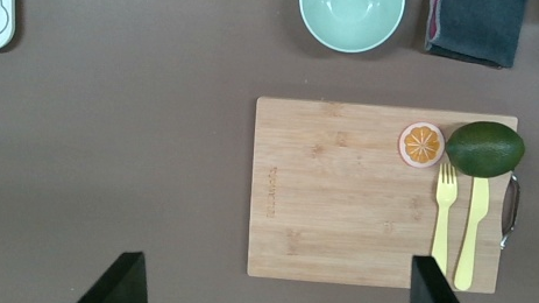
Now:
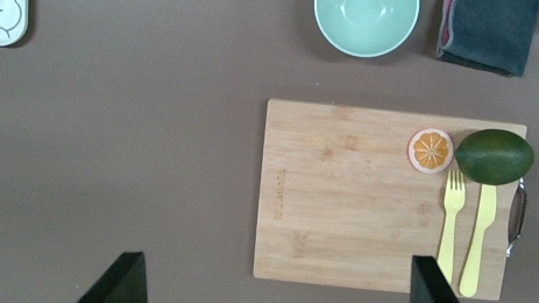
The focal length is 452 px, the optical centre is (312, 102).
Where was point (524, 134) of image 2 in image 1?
[515, 126]
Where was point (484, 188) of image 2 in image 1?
[476, 181]
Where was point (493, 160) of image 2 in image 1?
[483, 152]
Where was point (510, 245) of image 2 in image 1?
[504, 237]
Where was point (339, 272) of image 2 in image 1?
[333, 268]
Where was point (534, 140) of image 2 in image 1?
[525, 131]
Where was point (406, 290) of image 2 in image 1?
[403, 287]
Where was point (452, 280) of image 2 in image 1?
[447, 274]
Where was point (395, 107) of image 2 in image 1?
[385, 102]
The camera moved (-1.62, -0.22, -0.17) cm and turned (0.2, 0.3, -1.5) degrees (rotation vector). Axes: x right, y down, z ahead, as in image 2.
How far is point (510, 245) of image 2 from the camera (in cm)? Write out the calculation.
Match in image 1: (504, 237)
Lens distortion: small
Without the rotation = (504, 237) rotated by (-0.2, -0.3, 1.5) degrees = (498, 243)
Parallax in x = 498 - 510 = -12 px
Pixels from centre = 498 - 312 = 186 px
Depth = (focal length × move right - pixels from centre × move ahead) / parallax = (452 × (-1.62) - 186 × (-0.17)) / (-12) = (-732.24 - (-31.62)) / (-12) = -700.62 / (-12) = 58.4 cm
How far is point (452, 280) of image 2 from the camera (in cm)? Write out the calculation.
Match in image 1: (447, 274)
Lens distortion: small
Without the rotation = (447, 274) rotated by (-0.2, -0.3, 1.5) degrees = (440, 279)
Parallax in x = 440 - 452 = -12 px
Pixels from centre = 440 - 312 = 128 px
Depth = (focal length × move right - pixels from centre × move ahead) / parallax = (452 × (-1.62) - 128 × (-0.17)) / (-12) = (-732.24 - (-21.76)) / (-12) = -710.48 / (-12) = 59.2 cm
